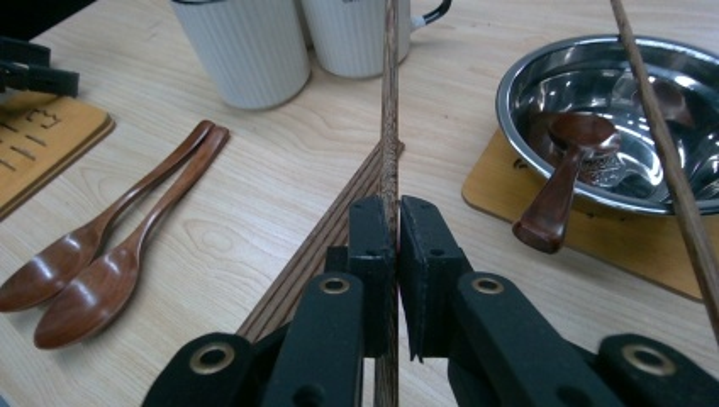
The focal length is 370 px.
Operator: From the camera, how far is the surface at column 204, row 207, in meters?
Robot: approximately 0.260 meters
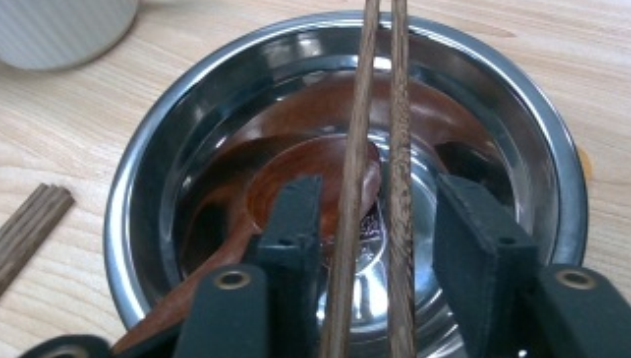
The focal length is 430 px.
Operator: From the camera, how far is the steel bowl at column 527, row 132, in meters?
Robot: approximately 0.125 meters
